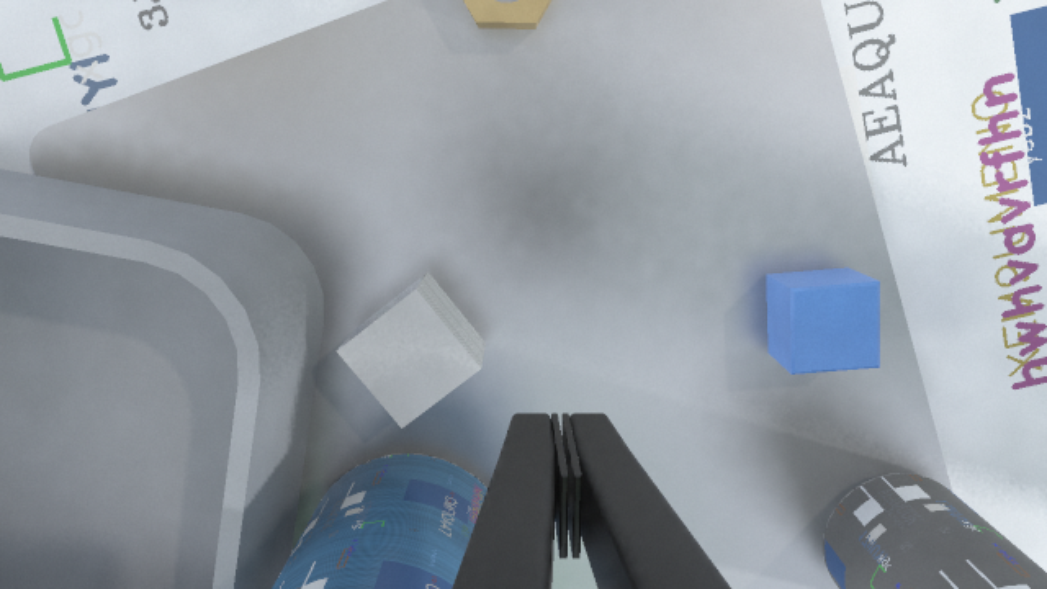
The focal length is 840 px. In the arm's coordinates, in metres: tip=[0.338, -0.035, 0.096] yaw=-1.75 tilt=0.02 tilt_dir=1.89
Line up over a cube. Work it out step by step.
Cube: pixel (414, 350)
Going straight down, the gripper lands at: (544, 310)
Error right in the image ~ -0.042 m
Error up in the image ~ -0.007 m
Image right, in the arm's axes = (cos(yaw), sin(yaw)) = (cos(-1.75), sin(-1.75)) = (-0.178, -0.984)
Image up, in the arm's axes = (-sin(yaw), cos(yaw)) = (0.984, -0.178)
Move = error right * image right + error up * image up = -0.042 * (-0.178, -0.984) + (-0.007) * (0.984, -0.178) = (0.001, 0.043) m
Goal = tip + move = (0.338, -0.035) + (0.001, 0.043) = (0.339, 0.008) m
Length of the move = sqrt(0.001**2 + 0.043**2) = 0.043 m
Lined up before the move (within 0.02 m)? 0.043 >= 0.02, so no
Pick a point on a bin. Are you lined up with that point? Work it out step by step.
Bin: pixel (149, 390)
Going straight down, the gripper lands at: (544, 310)
Error right in the image ~ -0.139 m
Error up in the image ~ -0.029 m
Image right, in the arm's axes = (cos(yaw), sin(yaw)) = (cos(-1.75), sin(-1.75)) = (-0.178, -0.984)
Image up, in the arm's axes = (-sin(yaw), cos(yaw)) = (0.984, -0.178)
Move = error right * image right + error up * image up = -0.139 * (-0.178, -0.984) + (-0.029) * (0.984, -0.178) = (-0.004, 0.142) m
Goal = tip + move = (0.338, -0.035) + (-0.004, 0.142) = (0.334, 0.107) m
Length of the move = sqrt((-0.004)**2 + 0.142**2) = 0.142 m
Lined up (within 0.02 m)? 0.142 >= 0.02, so no
